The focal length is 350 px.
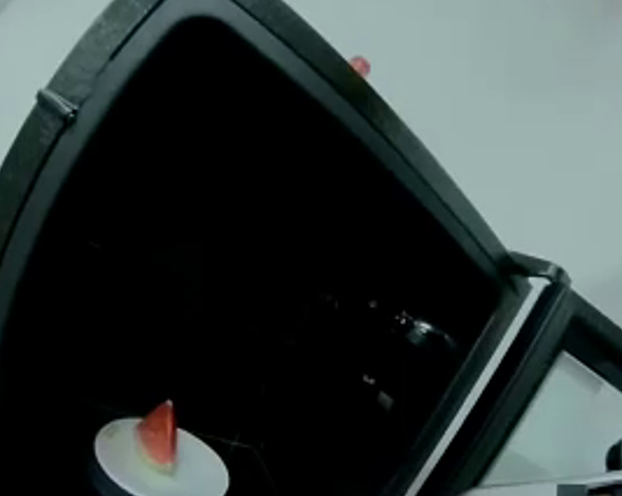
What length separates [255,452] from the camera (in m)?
0.53

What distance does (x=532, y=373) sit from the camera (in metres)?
0.26

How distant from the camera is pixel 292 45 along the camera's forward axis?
206mm

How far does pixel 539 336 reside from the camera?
26.2 cm

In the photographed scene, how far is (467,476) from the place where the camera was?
0.840 ft

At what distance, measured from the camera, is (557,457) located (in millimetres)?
270

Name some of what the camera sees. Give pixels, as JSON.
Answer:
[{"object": "plate", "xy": [157, 480]}]

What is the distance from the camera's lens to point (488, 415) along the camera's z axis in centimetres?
26.0
